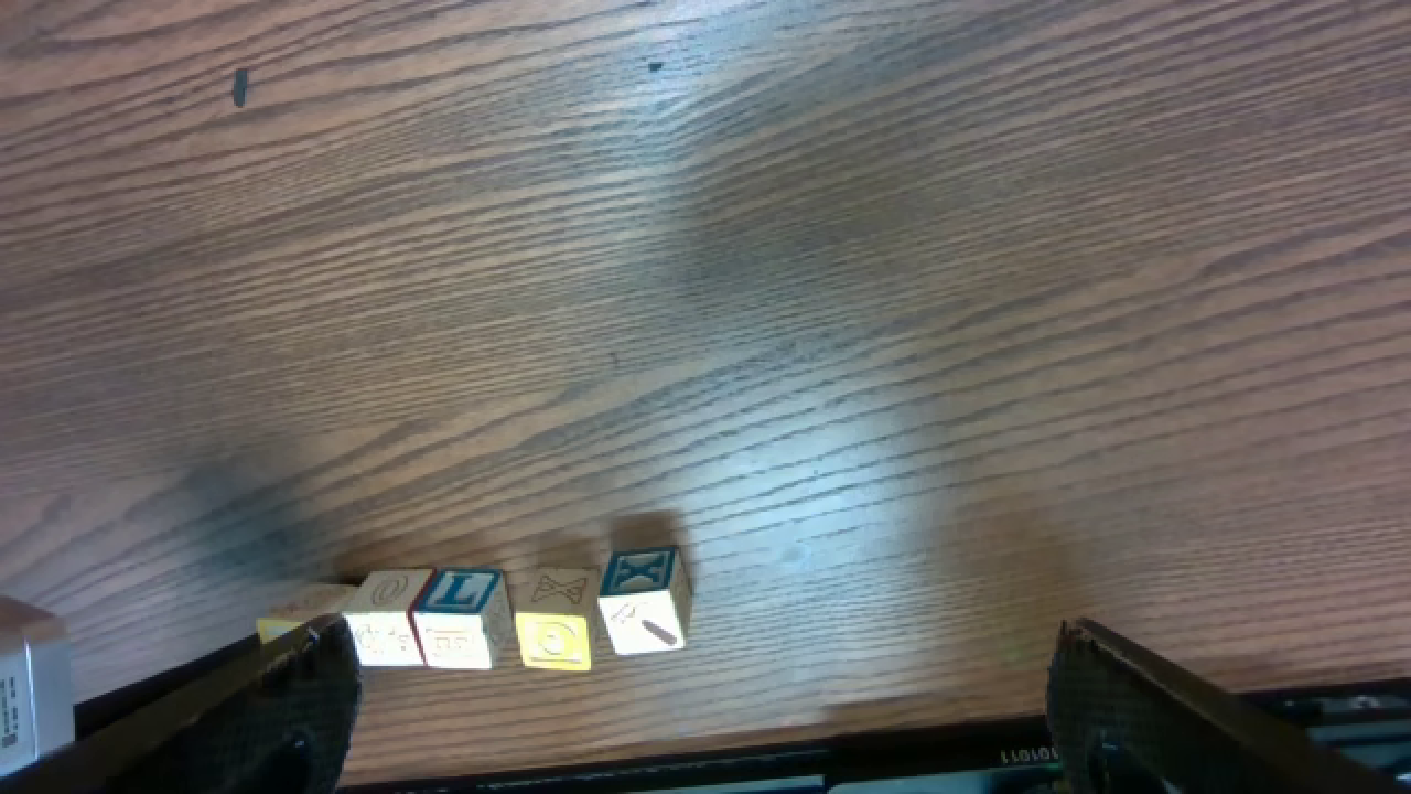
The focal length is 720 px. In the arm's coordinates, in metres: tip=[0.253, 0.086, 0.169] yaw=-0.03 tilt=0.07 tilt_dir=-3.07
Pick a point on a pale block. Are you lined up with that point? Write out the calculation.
Pale block: at (380, 605)
Going straight down, the gripper lands at: (736, 283)
Error right in the image ≈ -0.148 m
Error up in the image ≈ -0.137 m
Image right, in the arm's axes = (cos(yaw), sin(yaw)) = (cos(-0.03), sin(-0.03)) = (1.000, -0.030)
Image up, in the arm's axes = (-sin(yaw), cos(yaw)) = (0.030, 1.000)
Move = error right × image right + error up × image up = -0.148 × (1.000, -0.030) + (-0.137) × (0.030, 1.000) = (-0.152, -0.133) m
New position = tip + move = (0.253, 0.086) + (-0.152, -0.133) = (0.101, -0.047) m
Distance to move = √((-0.152)² + (-0.133)²) = 0.202 m
Lined up (within 0.02 m)? 0.202 ≥ 0.02, so no
